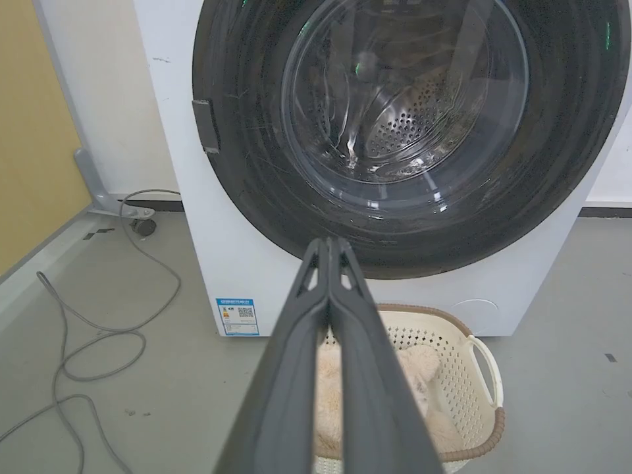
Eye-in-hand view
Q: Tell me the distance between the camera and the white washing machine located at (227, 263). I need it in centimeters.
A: 57.2cm.
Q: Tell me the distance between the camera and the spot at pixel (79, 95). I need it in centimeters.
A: 95.8cm.
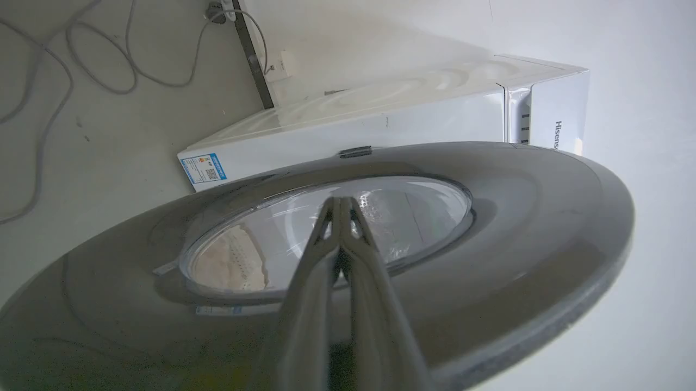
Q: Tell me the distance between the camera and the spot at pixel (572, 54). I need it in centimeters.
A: 79.8cm.
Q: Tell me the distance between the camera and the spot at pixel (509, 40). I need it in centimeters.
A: 83.6cm.
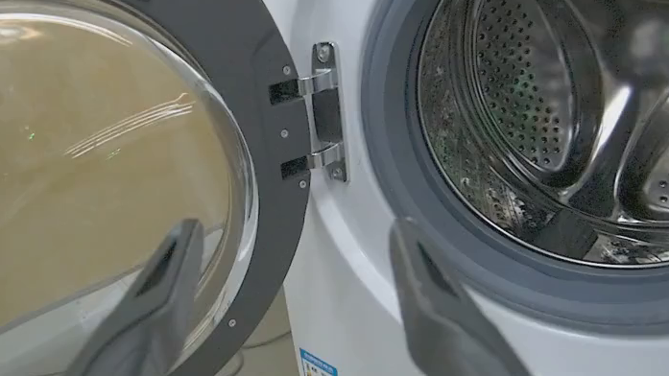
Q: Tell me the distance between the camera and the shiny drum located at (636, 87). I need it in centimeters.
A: 65.3cm.
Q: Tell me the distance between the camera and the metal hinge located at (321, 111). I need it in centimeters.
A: 47.5cm.
